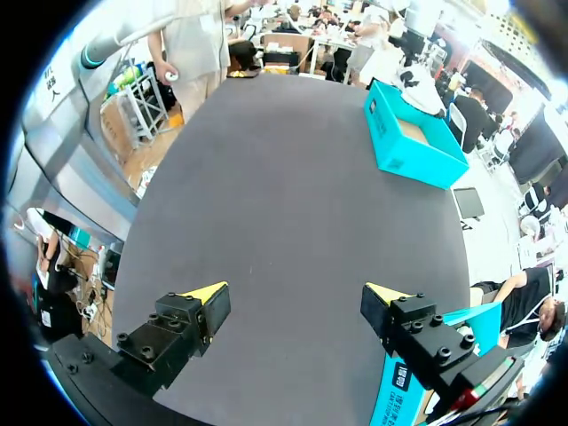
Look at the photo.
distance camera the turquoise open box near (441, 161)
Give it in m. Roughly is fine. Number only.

0.40

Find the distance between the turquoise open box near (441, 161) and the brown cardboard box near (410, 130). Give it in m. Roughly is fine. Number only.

0.31

